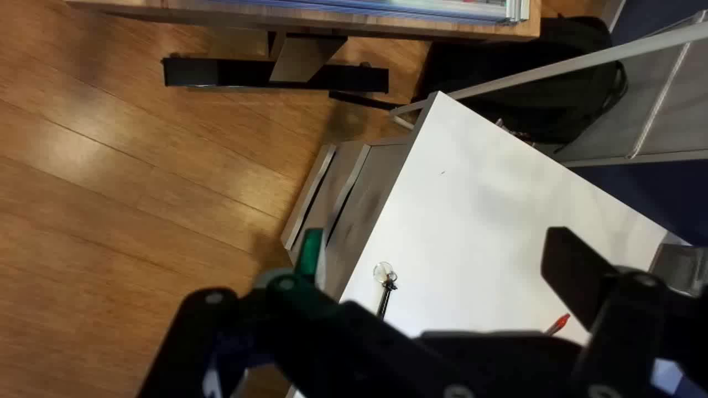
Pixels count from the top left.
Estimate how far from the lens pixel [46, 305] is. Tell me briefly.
Maybe 120.9 cm.
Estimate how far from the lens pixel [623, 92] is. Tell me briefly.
Maybe 119.1 cm.
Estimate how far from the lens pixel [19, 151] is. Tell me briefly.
Maybe 115.1 cm.
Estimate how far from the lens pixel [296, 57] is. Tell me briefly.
Maybe 92.0 cm.
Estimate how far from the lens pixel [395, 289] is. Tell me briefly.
Maybe 62.9 cm.
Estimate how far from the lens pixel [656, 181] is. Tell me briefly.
Maybe 100.7 cm.
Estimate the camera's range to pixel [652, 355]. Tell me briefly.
8.1 cm or so.
